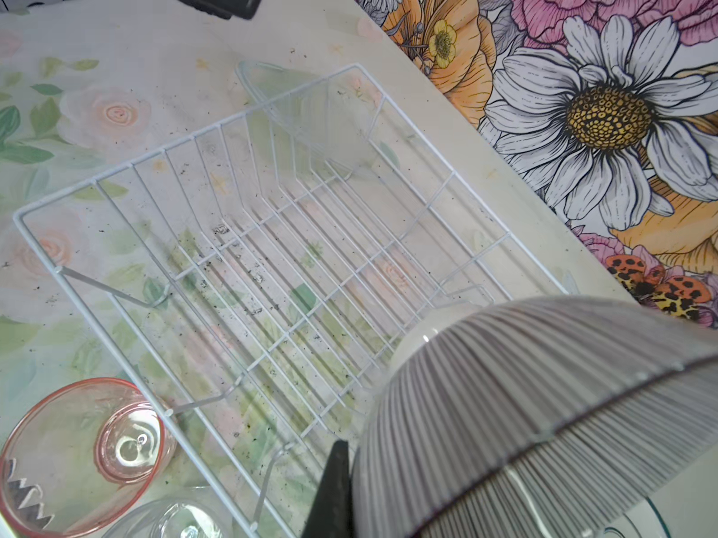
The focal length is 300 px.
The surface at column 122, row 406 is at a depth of 10.4 inches.
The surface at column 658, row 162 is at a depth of 16.8 inches.
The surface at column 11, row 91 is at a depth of 13.6 inches.
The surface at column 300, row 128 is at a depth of 17.4 inches.
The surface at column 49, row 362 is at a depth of 10.3 inches.
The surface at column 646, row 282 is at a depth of 20.1 inches.
